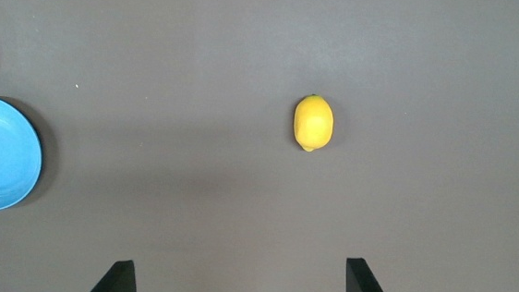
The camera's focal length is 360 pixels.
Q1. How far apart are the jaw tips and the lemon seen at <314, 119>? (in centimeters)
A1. 40.3cm

